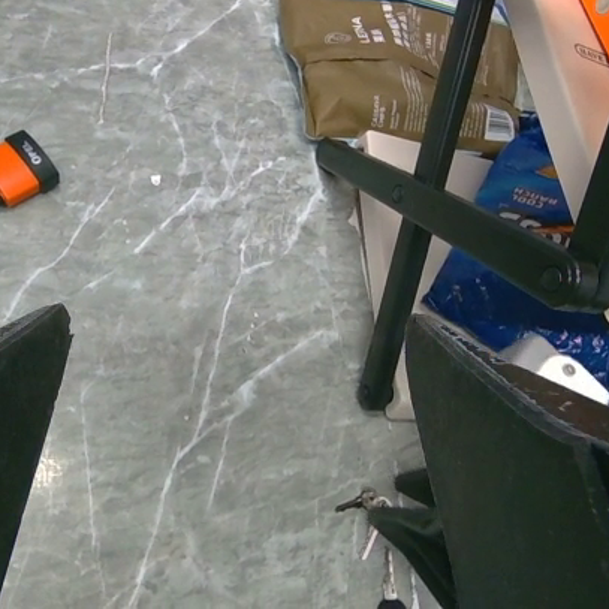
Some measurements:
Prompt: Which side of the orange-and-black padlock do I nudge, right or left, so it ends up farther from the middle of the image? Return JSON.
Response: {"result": "right"}

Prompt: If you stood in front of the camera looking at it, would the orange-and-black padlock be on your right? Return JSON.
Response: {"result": "yes"}

